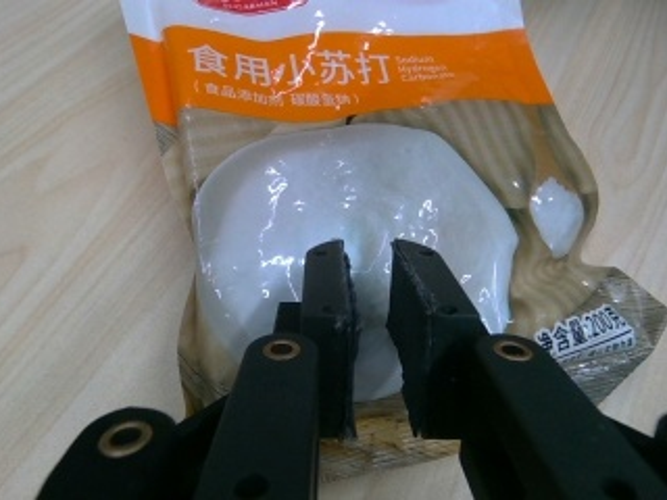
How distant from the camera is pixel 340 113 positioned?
15.3 centimetres

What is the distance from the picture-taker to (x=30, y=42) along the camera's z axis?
19.2 cm

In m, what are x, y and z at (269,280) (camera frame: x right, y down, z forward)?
(-0.014, 0.007, 0.099)

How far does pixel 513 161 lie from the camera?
0.487 feet

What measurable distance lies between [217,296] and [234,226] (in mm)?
17

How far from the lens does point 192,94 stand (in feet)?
0.420

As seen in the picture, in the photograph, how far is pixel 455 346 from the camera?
7.4 centimetres

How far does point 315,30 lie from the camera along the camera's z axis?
0.539 ft

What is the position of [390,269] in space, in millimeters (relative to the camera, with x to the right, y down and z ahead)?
(13, 4, 101)

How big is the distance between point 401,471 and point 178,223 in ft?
0.346

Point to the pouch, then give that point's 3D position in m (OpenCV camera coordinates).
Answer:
(357, 188), at (0.006, -0.016, 0.118)

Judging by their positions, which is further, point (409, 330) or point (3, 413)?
point (3, 413)

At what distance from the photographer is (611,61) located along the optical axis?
0.209 m

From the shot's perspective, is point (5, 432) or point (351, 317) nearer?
point (351, 317)

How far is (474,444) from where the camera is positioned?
7.2cm

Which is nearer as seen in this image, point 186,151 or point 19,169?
point 186,151

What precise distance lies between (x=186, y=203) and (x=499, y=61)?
0.132 meters

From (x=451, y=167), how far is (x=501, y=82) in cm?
6.3
